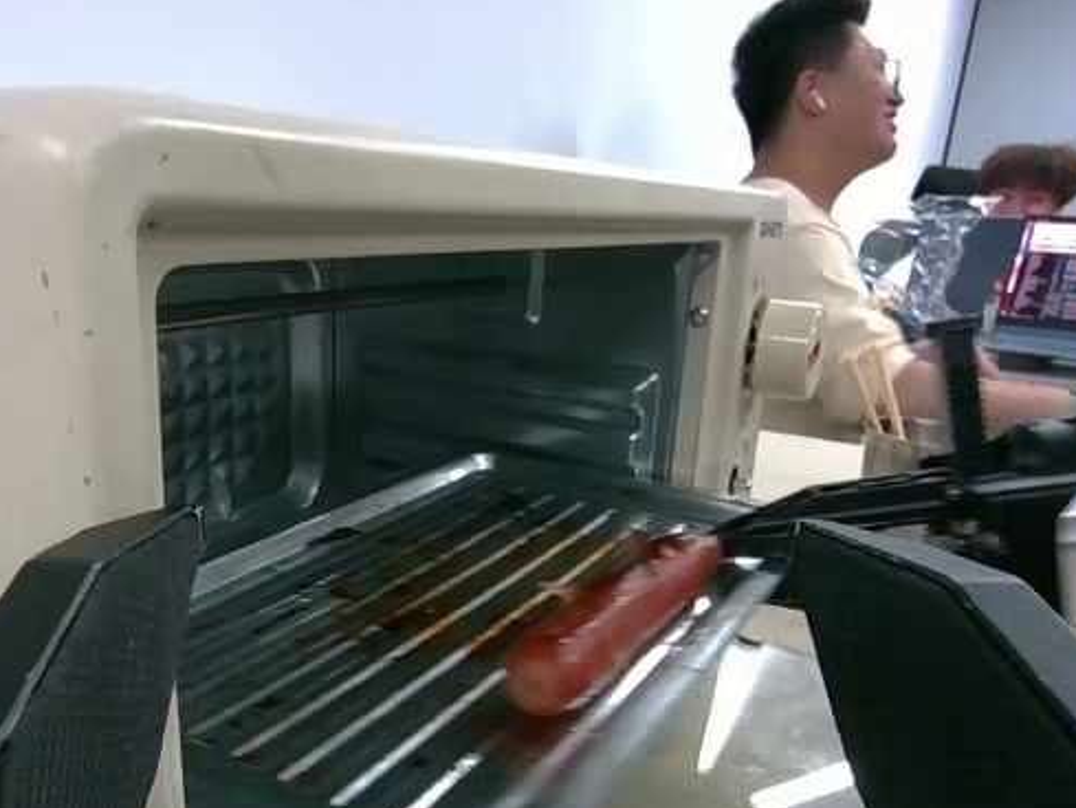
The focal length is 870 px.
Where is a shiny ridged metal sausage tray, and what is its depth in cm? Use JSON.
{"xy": [359, 751], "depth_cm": 19.5}
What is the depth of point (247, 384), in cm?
43.2
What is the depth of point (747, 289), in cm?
33.4
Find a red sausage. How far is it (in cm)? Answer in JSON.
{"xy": [575, 650], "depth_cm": 20.4}
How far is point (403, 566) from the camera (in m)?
0.301
